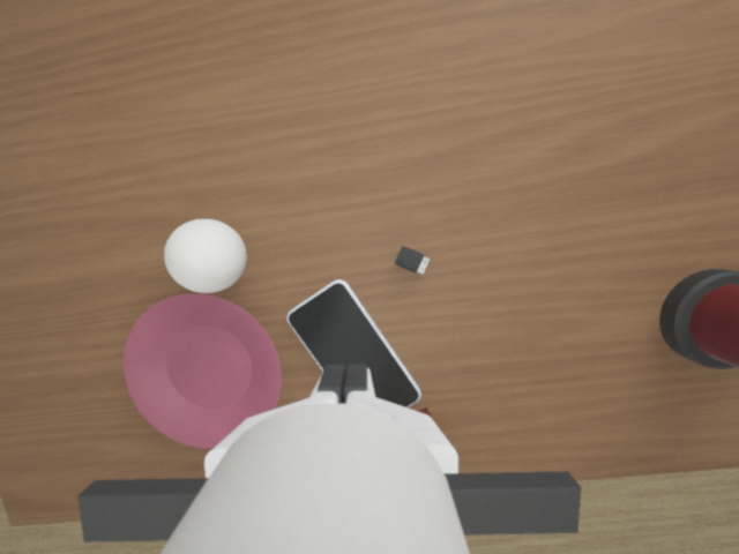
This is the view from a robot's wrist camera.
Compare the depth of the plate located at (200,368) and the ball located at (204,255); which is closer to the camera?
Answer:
the ball
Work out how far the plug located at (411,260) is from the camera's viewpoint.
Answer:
31.7 cm
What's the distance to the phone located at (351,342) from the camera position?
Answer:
33.4 cm
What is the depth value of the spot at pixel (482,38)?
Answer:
29.4 cm
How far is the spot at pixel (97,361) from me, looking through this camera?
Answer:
36.5 cm
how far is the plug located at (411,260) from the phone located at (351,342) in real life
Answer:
10.1 cm
